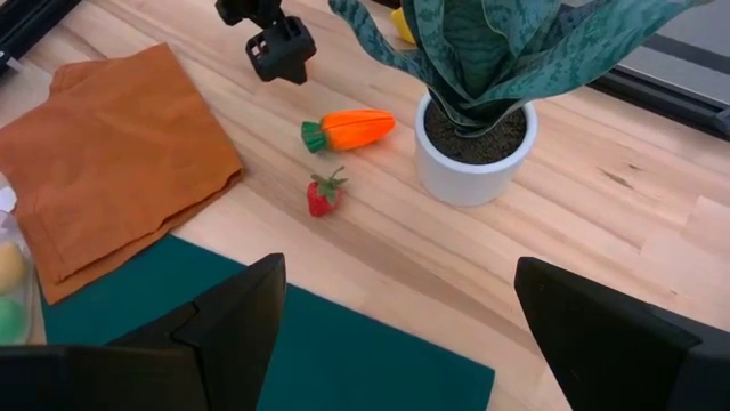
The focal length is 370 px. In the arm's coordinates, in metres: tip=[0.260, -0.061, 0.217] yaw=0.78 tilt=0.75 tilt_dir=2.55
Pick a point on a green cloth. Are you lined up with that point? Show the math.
Green cloth: at (350, 365)
Spot straight below the gripper: (422, 326)
Error right in the image ≈ -0.061 m
Error up in the image ≈ -0.031 m
Image right, in the arm's axes = (cos(yaw), sin(yaw)) = (cos(0.78), sin(0.78)) = (0.711, 0.703)
Image up, in the arm's axes = (-sin(yaw), cos(yaw)) = (-0.703, 0.711)
Move = error right × image right + error up × image up = -0.061 × (0.711, 0.703) + (-0.031) × (-0.703, 0.711) = (-0.022, -0.065) m
New position = tip + move = (0.260, -0.061) + (-0.022, -0.065) = (0.238, -0.126) m
Distance to move = √((-0.022)² + (-0.065)²) = 0.069 m
Lined up (within 0.02 m)? 0.069 ≥ 0.02, so no
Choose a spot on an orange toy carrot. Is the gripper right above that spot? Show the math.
Orange toy carrot: at (348, 129)
Spot straight below the gripper: (422, 326)
Error right in the image ≈ -0.060 m
Error up in the image ≈ 0.181 m
Image right, in the arm's axes = (cos(yaw), sin(yaw)) = (cos(0.78), sin(0.78)) = (0.711, 0.703)
Image up, in the arm's axes = (-sin(yaw), cos(yaw)) = (-0.703, 0.711)
Move = error right × image right + error up × image up = -0.060 × (0.711, 0.703) + 0.181 × (-0.703, 0.711) = (-0.170, 0.087) m
New position = tip + move = (0.260, -0.061) + (-0.170, 0.087) = (0.090, 0.026) m
Distance to move = √((-0.170)² + 0.087²) = 0.191 m
Lined up (within 0.02 m)? 0.191 ≥ 0.02, so no
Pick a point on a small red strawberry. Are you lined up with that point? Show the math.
Small red strawberry: at (323, 190)
Spot straight below the gripper: (422, 326)
Error right in the image ≈ -0.083 m
Error up in the image ≈ 0.119 m
Image right, in the arm's axes = (cos(yaw), sin(yaw)) = (cos(0.78), sin(0.78)) = (0.711, 0.703)
Image up, in the arm's axes = (-sin(yaw), cos(yaw)) = (-0.703, 0.711)
Move = error right × image right + error up × image up = -0.083 × (0.711, 0.703) + 0.119 × (-0.703, 0.711) = (-0.143, 0.026) m
New position = tip + move = (0.260, -0.061) + (-0.143, 0.026) = (0.117, -0.035) m
Distance to move = √((-0.143)² + 0.026²) = 0.145 m
Lined up (within 0.02 m)? 0.145 ≥ 0.02, so no
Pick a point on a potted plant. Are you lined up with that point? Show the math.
Potted plant: at (508, 51)
Spot straight below the gripper: (422, 326)
Error right in the image ≈ 0.063 m
Error up in the image ≈ 0.145 m
Image right, in the arm's axes = (cos(yaw), sin(yaw)) = (cos(0.78), sin(0.78)) = (0.711, 0.703)
Image up, in the arm's axes = (-sin(yaw), cos(yaw)) = (-0.703, 0.711)
Move = error right × image right + error up × image up = 0.063 × (0.711, 0.703) + 0.145 × (-0.703, 0.711) = (-0.057, 0.147) m
New position = tip + move = (0.260, -0.061) + (-0.057, 0.147) = (0.203, 0.086) m
Distance to move = √((-0.057)² + 0.147²) = 0.158 m
Lined up (within 0.02 m)? 0.158 ≥ 0.02, so no
